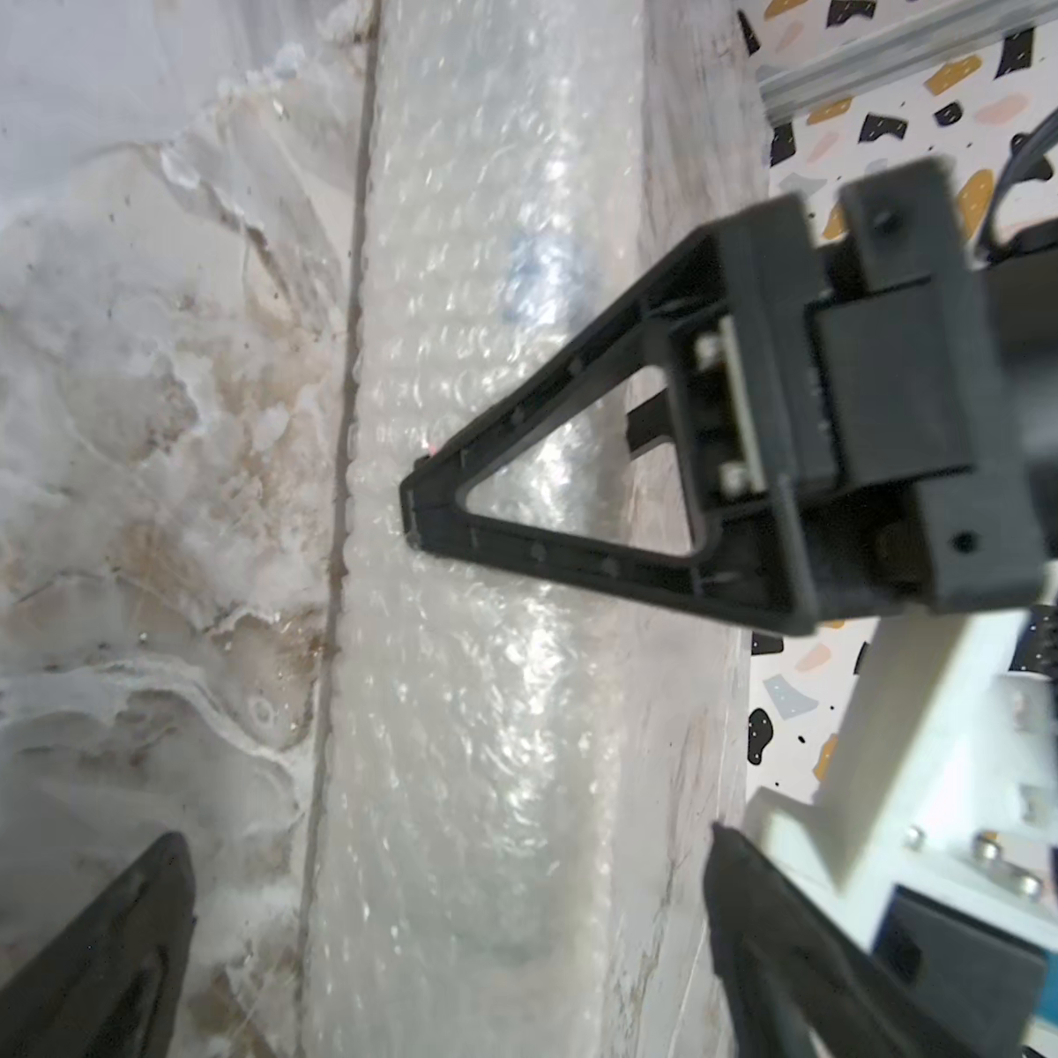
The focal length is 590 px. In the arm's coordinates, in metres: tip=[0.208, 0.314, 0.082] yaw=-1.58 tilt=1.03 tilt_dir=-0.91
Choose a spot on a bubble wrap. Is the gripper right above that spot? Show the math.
Bubble wrap: at (467, 861)
Where the gripper would land: (224, 779)
Error right in the picture ≈ 0.032 m
Error up in the picture ≈ -0.016 m
Picture right, in the arm's axes = (cos(yaw), sin(yaw)) = (cos(-1.58), sin(-1.58)) = (-0.009, -1.000)
Picture up, in the arm's axes = (-sin(yaw), cos(yaw)) = (1.000, -0.009)
Move = error right * picture right + error up * picture up = 0.032 * (-0.009, -1.000) + (-0.016) * (1.000, -0.009) = (-0.016, -0.032) m
Target = tip + move = (0.208, 0.314) + (-0.016, -0.032) = (0.192, 0.282) m
Length of the move = sqrt((-0.016)^2 + (-0.032)^2) = 0.036 m
Lined up (within 0.02 m)? 0.036 >= 0.02, so no
